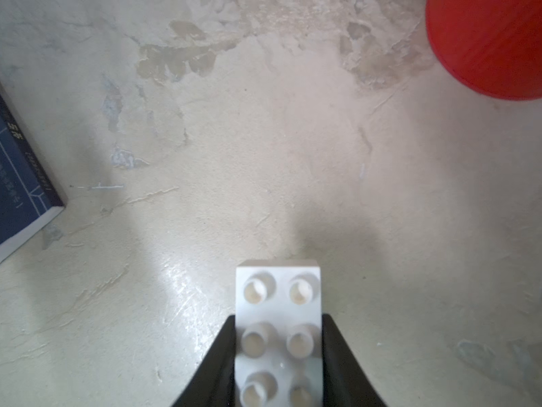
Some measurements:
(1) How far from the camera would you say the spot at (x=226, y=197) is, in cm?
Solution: 15.2 centimeters
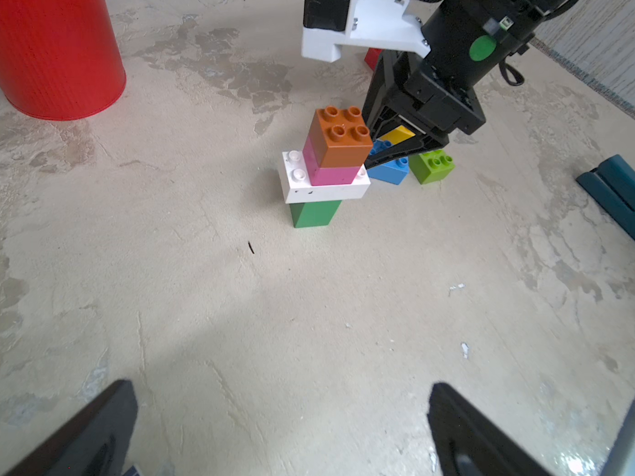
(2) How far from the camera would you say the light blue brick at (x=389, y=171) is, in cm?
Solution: 30.9 centimeters
